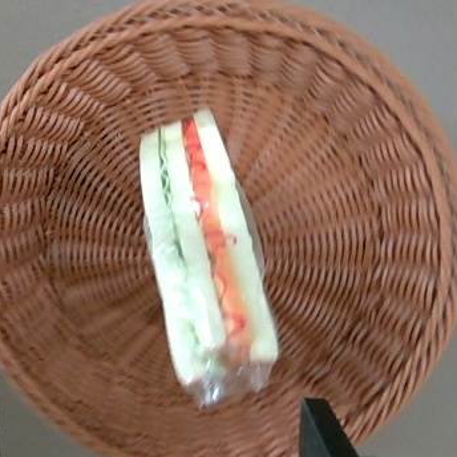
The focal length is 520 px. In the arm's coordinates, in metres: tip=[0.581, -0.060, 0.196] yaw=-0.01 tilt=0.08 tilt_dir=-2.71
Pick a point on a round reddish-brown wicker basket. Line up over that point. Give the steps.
Round reddish-brown wicker basket: pixel (43, 315)
Spot straight below the gripper: (175, 323)
Error right in the picture ≈ -0.100 m
Error up in the picture ≈ -0.033 m
Picture right, in the arm's axes = (cos(yaw), sin(yaw)) = (cos(-0.01), sin(-0.01)) = (1.000, -0.010)
Picture up, in the arm's axes = (-sin(yaw), cos(yaw)) = (0.010, 1.000)
Move = error right × picture right + error up × picture up = -0.100 × (1.000, -0.010) + (-0.033) × (0.010, 1.000) = (-0.100, -0.032) m
New position = tip + move = (0.581, -0.060) + (-0.100, -0.032) = (0.481, -0.092) m
Length of the move = √((-0.100)² + (-0.032)²) = 0.105 m
Lined up before moving (within 0.02 m)? 0.105 ≥ 0.02, so no
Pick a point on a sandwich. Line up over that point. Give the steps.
Sandwich: pixel (203, 261)
Spot straight below the gripper: (175, 323)
Error right in the picture ≈ 0.012 m
Error up in the picture ≈ 0.025 m
Picture right, in the arm's axes = (cos(yaw), sin(yaw)) = (cos(-0.01), sin(-0.01)) = (1.000, -0.010)
Picture up, in the arm's axes = (-sin(yaw), cos(yaw)) = (0.010, 1.000)
Move = error right × picture right + error up × picture up = 0.012 × (1.000, -0.010) + 0.025 × (0.010, 1.000) = (0.012, 0.025) m
New position = tip + move = (0.581, -0.060) + (0.012, 0.025) = (0.593, -0.035) m
Length of the move = √(0.012² + 0.025²) = 0.028 m
Lined up before moving (within 0.02 m)? 0.028 ≥ 0.02, so no
